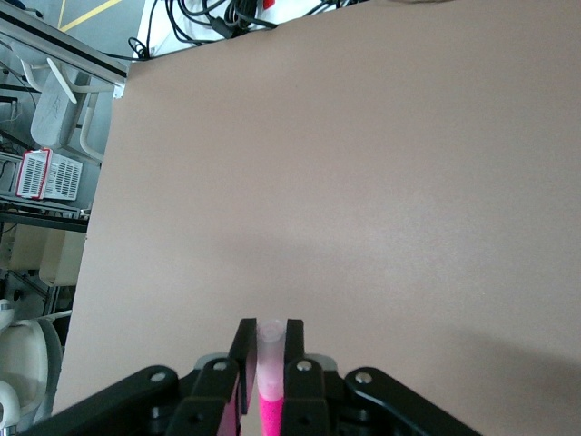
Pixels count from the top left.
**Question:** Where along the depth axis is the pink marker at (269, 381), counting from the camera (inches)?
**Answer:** 6.2 inches.

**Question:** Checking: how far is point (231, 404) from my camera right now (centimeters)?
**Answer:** 10.4 centimeters.

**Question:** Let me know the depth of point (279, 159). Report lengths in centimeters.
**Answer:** 44.0 centimeters.

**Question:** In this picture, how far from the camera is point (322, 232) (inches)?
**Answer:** 15.2 inches.

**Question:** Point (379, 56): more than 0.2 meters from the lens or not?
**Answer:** Yes.

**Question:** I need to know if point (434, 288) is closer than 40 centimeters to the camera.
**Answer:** Yes.

